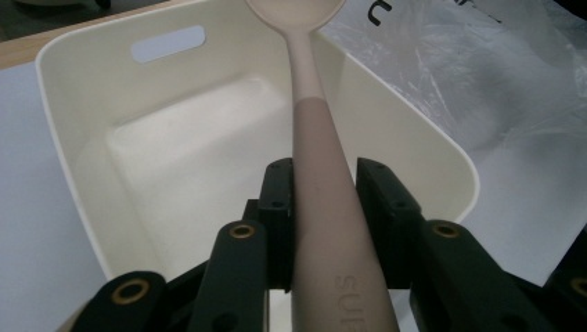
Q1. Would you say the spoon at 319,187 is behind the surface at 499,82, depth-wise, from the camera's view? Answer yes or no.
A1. No

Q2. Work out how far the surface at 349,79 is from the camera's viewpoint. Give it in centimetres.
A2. It's about 24.6 centimetres away.

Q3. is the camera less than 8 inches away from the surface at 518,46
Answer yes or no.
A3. No

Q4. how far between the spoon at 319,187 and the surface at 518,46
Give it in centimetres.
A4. Just about 51.7 centimetres.

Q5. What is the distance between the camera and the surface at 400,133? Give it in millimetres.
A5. Approximately 223 millimetres.

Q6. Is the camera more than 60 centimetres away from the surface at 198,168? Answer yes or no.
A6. No

